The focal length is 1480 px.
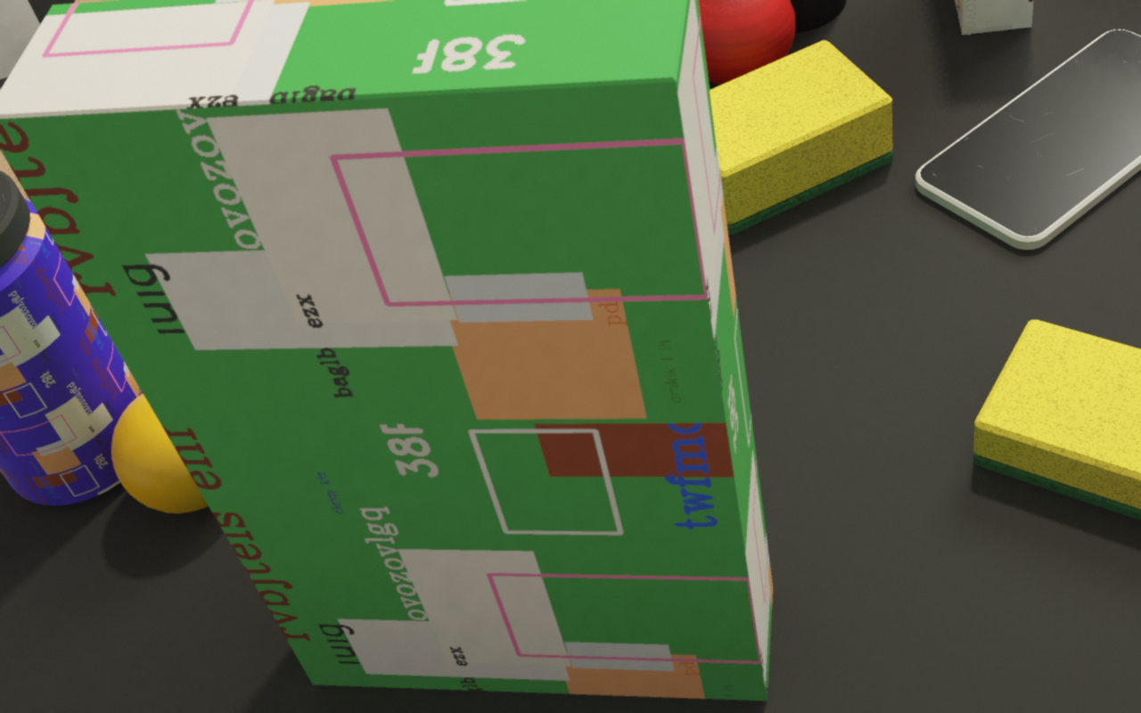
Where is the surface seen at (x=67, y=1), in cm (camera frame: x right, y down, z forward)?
(-72.0, -50.8, 211.8)

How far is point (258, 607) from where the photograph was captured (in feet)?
2.034

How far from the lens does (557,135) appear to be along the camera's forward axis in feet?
1.176

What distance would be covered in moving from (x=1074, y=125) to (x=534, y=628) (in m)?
0.382

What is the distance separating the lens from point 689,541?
0.480 m

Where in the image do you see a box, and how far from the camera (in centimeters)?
(427, 322), 41.6 centimeters

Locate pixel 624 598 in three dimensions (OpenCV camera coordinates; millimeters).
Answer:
(19, 83, 510)

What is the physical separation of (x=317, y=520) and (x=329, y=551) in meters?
0.019

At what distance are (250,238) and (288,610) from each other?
0.637 ft

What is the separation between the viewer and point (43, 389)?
2.036 ft

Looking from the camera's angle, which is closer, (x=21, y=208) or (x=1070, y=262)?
(x=21, y=208)

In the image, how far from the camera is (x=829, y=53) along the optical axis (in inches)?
29.09

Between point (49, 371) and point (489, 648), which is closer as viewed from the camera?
point (489, 648)

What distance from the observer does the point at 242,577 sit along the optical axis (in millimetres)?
632

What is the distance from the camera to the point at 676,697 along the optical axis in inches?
21.94

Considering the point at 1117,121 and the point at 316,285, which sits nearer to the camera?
the point at 316,285

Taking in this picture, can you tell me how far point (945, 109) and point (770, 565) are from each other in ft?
0.953

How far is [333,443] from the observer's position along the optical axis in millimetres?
465
